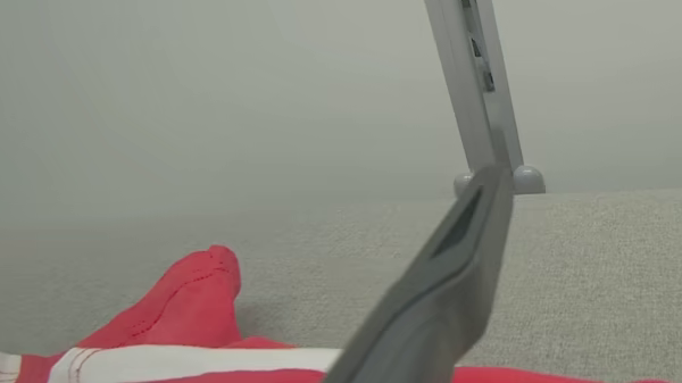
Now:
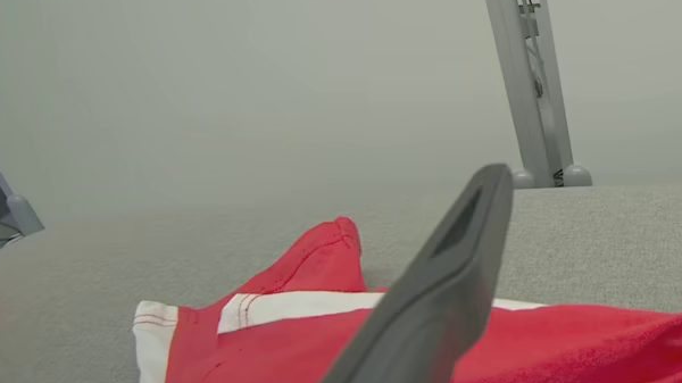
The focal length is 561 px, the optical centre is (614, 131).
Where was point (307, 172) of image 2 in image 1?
[231, 176]
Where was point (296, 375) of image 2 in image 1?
out of view
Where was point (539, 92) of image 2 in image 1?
[489, 86]
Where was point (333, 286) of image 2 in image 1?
[190, 339]
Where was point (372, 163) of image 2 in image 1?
[302, 166]
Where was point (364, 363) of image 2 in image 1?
on the gripper
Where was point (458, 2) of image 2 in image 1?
out of view
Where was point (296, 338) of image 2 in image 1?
out of view
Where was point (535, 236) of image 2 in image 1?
hidden
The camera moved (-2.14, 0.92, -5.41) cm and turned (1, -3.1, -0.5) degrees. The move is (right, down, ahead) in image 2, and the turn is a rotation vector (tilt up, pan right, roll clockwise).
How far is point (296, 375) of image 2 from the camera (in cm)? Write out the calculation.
Same point in image 1: out of view, so can't triangulate
Depth: about 24.5 cm
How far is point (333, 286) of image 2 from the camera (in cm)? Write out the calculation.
Same point in image 1: (190, 339)
Lens distortion: small
Without the rotation = (190, 339) rotated by (-1, 3.1, 0.5) degrees = (232, 339)
Parallax in x = 232 - 333 = -101 px
Pixels from centre = 232 - 614 = -382 px
Depth = (focal length * move right - pixels from centre * move ahead) / parallax = (561 * (-2.14) - (-382) * (-5.41)) / (-101) = (-1200.54 - 2066.62) / (-101) = -3267.16 / (-101) = 32.3 cm
